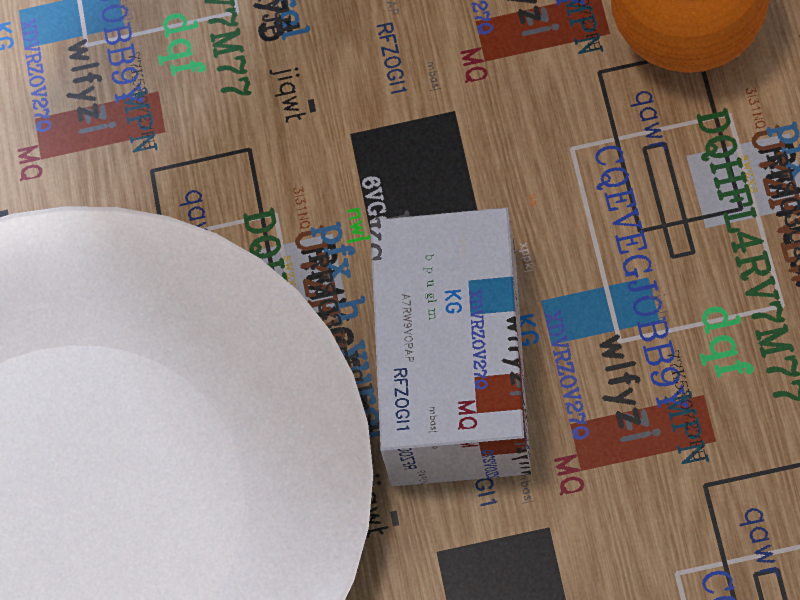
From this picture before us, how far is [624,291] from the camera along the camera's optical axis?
1.194 m

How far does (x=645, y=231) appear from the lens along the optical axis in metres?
1.205

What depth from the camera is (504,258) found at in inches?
45.83

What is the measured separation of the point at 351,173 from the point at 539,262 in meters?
0.092

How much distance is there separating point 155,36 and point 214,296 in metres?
0.142

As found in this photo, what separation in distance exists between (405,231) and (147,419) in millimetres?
131

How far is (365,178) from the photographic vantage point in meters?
1.231

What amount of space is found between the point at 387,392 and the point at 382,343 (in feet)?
0.071

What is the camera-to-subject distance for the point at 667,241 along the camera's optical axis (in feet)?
3.943

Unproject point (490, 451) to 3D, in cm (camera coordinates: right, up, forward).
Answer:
(3.5, -5.9, 114.0)

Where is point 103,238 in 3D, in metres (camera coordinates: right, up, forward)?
(-0.123, 0.026, 1.209)

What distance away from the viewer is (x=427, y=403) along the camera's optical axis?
3.739 feet

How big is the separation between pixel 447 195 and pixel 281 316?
0.094 metres

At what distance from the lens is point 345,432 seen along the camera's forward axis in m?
1.156

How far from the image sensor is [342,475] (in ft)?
3.772

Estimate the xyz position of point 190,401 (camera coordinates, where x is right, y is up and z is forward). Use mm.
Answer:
(-86, -42, 1190)

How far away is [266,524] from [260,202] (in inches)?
5.91

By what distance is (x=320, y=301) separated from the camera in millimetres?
1208
